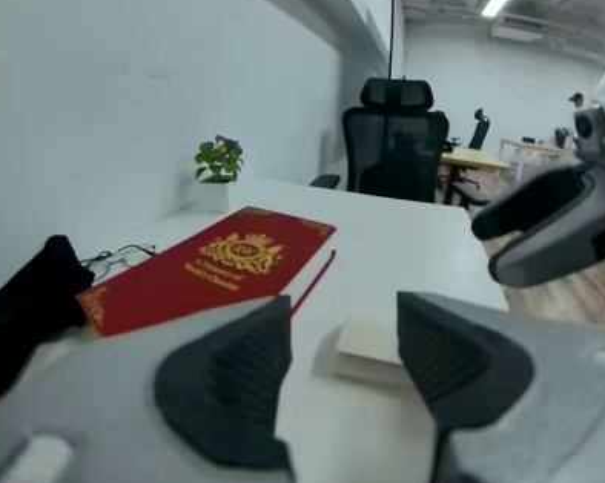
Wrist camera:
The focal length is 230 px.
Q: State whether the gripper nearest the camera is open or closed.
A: It is open.
Q: Determine whether the spot @ (x=373, y=350) is located at a distance greater than 100 millimetres from the camera. Write 1 for yes and 0 for no.
A: 1
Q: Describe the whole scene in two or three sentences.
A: A white table stands against a white wall, holding a red and gold folder, a small potted plant, a thin red stick and a pale block. Dark gripper fingers reach in from the bottom, and another gray and black mechanical part shows at the right. Behind the table is a black mesh office chair, with more furniture and a wood-look floor farther back in the room.
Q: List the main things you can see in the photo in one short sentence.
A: A red folder with gold lettering, a potted plant, a thin red stick, a pale block, black fabric, a thin dark cable, office chairs and gripper parts are in view.
